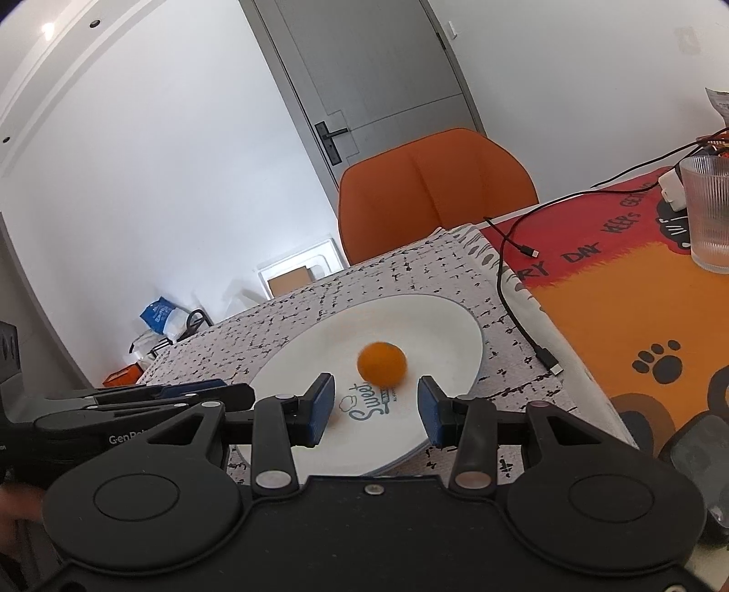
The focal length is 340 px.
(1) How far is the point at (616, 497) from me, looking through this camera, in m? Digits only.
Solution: 0.042
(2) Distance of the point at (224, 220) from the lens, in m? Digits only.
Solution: 1.714
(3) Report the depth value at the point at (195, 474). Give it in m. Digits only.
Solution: 0.052
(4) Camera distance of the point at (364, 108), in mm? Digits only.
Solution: 1481
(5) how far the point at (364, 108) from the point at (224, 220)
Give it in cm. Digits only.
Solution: 95.2
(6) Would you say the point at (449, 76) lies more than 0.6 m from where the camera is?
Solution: yep
